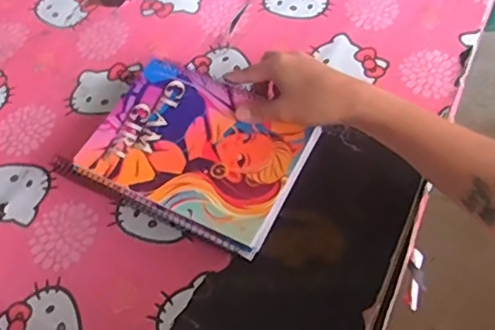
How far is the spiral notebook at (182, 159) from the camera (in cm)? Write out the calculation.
Edge pixels: (112, 109), (285, 200)
Physical span ≈ 19.1 cm
Apparent span = √((285 - 112)² + (200 - 109)²) = 195 px
Focal length ≈ 570 px
Distance from the camera = focal length × physical span / apparent span = 570 × 19.1 / 195 = 55.8 cm
